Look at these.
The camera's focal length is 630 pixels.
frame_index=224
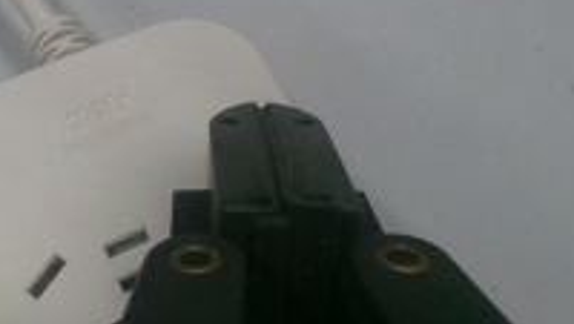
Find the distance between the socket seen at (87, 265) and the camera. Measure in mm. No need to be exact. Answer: approx. 100mm
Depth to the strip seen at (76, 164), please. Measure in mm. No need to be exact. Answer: approx. 106mm
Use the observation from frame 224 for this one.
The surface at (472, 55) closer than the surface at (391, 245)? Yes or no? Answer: no
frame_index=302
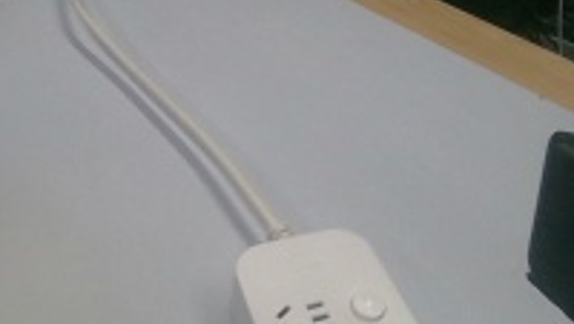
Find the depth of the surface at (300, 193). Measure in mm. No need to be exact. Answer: approx. 371mm
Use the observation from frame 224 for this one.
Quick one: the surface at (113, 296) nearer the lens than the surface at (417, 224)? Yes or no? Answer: yes
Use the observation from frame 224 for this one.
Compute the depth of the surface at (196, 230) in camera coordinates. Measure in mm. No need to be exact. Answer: approx. 84mm
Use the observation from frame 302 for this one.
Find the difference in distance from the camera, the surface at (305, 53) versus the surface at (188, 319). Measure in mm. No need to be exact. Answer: approx. 185mm
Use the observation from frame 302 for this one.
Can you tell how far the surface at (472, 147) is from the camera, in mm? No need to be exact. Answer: approx. 418mm
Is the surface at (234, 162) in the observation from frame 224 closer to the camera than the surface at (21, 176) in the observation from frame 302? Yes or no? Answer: yes
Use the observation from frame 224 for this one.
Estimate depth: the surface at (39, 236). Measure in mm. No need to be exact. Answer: approx. 100mm
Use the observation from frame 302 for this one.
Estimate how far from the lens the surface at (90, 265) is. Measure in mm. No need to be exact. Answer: approx. 315mm
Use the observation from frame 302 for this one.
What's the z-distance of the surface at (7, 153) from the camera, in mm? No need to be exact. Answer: approx. 367mm
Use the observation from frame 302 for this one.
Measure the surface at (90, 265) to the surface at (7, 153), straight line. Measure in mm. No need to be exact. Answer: approx. 106mm
